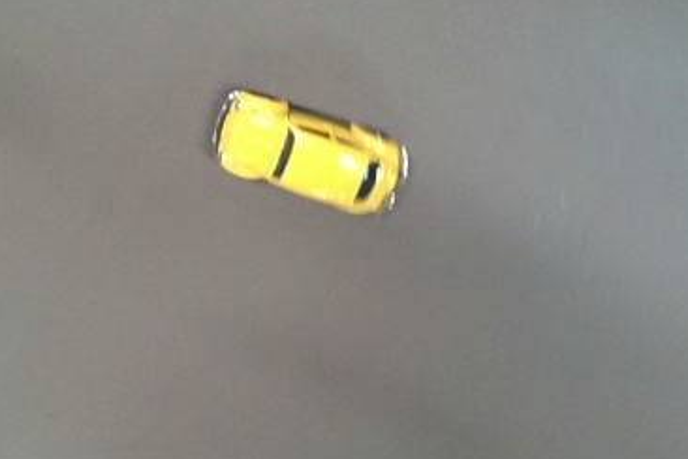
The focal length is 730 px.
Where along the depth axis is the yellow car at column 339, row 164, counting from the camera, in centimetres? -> Roughly 40.3 cm.
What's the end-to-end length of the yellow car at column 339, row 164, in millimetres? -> About 114 mm.
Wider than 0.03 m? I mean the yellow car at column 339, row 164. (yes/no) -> Yes
